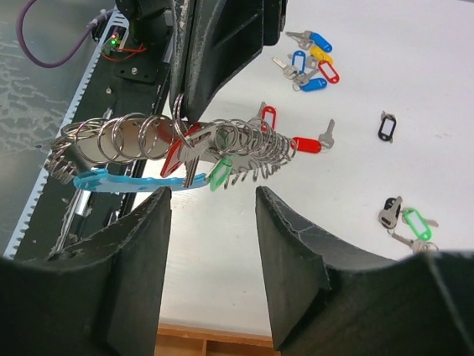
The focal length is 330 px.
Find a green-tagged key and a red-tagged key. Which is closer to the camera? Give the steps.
Green-tagged key: at (413, 217), depth ≈ 46.8 cm
Red-tagged key: at (327, 70), depth ≈ 56.6 cm
Depths: 46.8 < 56.6
Closer: green-tagged key
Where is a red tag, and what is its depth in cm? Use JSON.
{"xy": [172, 163], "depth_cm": 17.1}
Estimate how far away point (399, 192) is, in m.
0.49
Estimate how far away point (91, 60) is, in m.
0.54
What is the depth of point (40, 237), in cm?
42.6
